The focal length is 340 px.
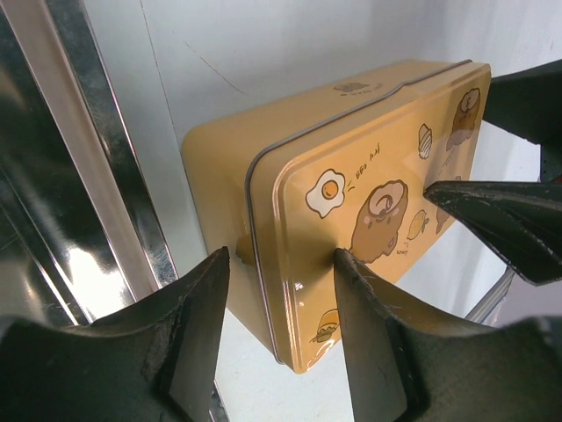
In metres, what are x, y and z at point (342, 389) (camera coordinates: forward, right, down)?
(0.361, 0.062, 0.189)

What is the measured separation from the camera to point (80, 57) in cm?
11.0

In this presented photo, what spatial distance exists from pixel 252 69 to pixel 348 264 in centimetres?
9.7

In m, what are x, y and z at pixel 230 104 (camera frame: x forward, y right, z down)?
(0.154, -0.024, -0.048)

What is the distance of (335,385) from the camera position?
345mm

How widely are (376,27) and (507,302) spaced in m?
0.906

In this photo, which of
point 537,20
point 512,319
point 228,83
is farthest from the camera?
point 512,319

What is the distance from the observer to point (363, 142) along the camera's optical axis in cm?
13.5

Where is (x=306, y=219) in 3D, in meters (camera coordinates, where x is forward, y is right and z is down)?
(0.125, 0.008, 0.003)

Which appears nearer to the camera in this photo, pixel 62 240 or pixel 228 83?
pixel 62 240

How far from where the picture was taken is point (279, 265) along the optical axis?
12.5 cm

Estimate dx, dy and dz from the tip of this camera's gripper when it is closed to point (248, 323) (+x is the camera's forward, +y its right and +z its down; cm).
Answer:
(1.9, -1.6, 3.7)

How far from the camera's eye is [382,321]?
0.244 ft

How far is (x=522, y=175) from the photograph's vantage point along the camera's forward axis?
556 millimetres

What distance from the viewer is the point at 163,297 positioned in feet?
0.300

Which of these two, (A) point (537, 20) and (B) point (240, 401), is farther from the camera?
(A) point (537, 20)

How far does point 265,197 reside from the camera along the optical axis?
0.371 ft

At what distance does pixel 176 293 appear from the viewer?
94mm

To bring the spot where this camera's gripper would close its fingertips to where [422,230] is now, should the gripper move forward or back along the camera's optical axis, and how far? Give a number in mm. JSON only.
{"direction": "forward", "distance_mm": 61}

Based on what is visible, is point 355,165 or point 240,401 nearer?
point 355,165

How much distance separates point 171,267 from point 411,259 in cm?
14.1

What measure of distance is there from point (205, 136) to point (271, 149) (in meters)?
0.033

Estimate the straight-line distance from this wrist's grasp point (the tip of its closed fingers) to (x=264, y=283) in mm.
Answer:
18

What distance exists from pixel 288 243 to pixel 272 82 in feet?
0.278

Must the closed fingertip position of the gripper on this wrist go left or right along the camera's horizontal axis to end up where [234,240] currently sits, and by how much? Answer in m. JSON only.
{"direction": "left", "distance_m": 0.019}

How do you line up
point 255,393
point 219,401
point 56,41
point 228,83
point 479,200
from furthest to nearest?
point 255,393
point 219,401
point 479,200
point 228,83
point 56,41

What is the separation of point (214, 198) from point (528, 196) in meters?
0.151
